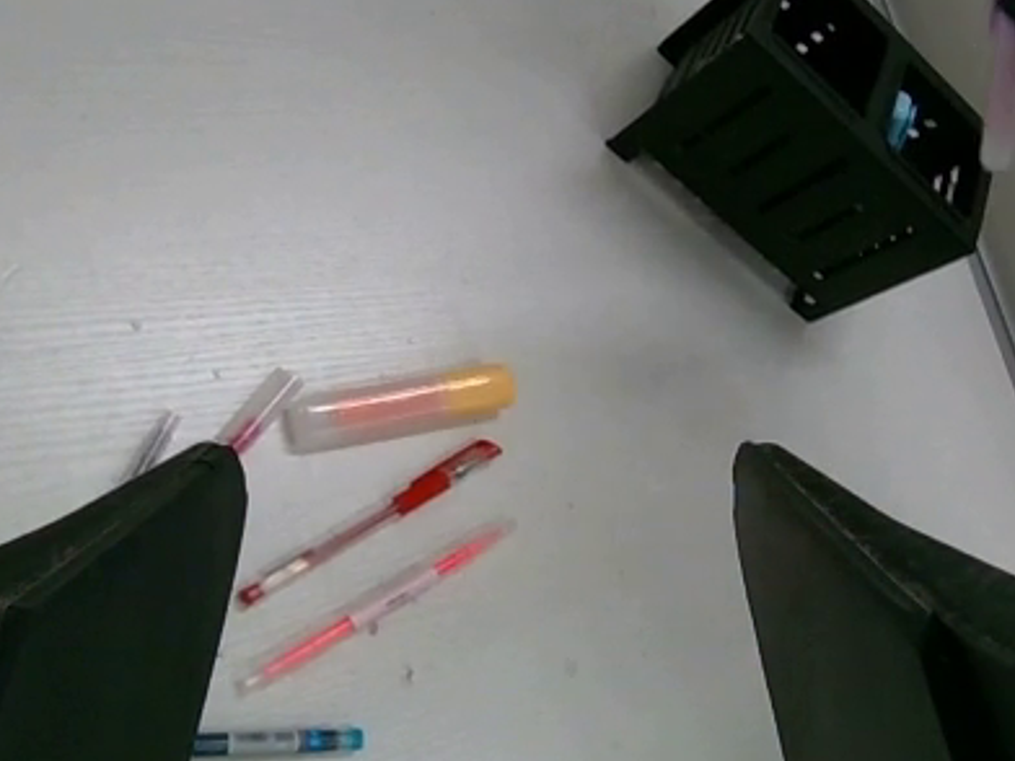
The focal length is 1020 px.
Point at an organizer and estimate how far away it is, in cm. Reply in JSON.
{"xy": [803, 117], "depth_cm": 55.5}
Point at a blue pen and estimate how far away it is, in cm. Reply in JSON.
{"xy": [262, 749], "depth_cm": 41.6}
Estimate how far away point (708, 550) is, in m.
0.579
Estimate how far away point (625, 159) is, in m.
0.635
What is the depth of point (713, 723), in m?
0.546
